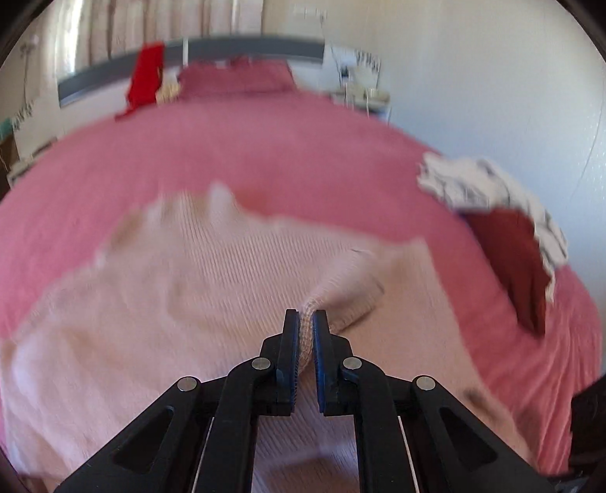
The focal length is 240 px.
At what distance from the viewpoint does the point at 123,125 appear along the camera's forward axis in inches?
26.84

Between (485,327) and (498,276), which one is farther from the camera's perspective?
(498,276)

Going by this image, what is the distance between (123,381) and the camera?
117 millimetres

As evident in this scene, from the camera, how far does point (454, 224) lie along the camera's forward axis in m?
0.36

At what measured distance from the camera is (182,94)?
3.596 feet

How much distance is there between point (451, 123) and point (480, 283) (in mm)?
1465

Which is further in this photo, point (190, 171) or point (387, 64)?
point (387, 64)

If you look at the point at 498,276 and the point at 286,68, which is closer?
the point at 498,276

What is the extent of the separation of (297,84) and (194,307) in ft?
5.96

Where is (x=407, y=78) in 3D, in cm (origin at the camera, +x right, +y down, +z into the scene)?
(80.8, -131.4, 138.0)

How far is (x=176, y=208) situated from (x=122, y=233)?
75 mm

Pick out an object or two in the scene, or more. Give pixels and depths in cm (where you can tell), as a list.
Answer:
- pale pink knit sweater (156, 287)
- pink bedspread (265, 147): 49.9 cm
- dark red garment (517, 264)

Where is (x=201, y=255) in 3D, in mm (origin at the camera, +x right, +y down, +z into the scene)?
(-96, 8, 211)

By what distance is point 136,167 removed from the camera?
0.38 m

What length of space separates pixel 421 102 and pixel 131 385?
1963mm

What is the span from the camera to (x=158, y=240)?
219 mm

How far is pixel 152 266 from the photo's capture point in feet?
0.65

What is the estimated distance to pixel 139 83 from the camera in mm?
977
